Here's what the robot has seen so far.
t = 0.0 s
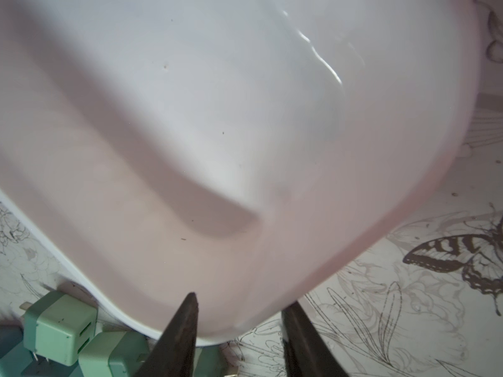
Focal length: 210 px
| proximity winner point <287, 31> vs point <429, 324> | Point <287, 31>. |
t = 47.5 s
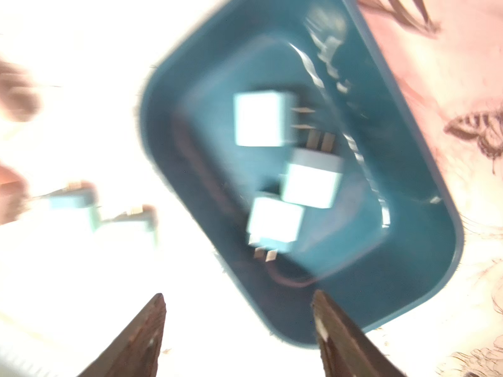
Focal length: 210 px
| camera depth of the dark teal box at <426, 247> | 0.191 m. |
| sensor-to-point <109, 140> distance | 0.208 m. |
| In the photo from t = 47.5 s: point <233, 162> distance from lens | 0.215 m. |
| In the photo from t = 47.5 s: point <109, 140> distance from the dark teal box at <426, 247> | 0.310 m. |
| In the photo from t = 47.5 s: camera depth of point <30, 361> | 0.267 m. |
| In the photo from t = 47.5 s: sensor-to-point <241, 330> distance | 0.261 m. |
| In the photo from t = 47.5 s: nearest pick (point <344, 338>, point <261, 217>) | Point <344, 338>. |
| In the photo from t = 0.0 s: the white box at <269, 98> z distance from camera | 0.128 m. |
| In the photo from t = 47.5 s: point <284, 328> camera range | 0.190 m. |
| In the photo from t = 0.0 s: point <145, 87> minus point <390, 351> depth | -0.026 m. |
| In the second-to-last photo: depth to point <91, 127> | 0.140 m. |
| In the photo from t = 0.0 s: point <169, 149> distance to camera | 0.139 m. |
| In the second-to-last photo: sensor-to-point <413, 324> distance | 0.152 m. |
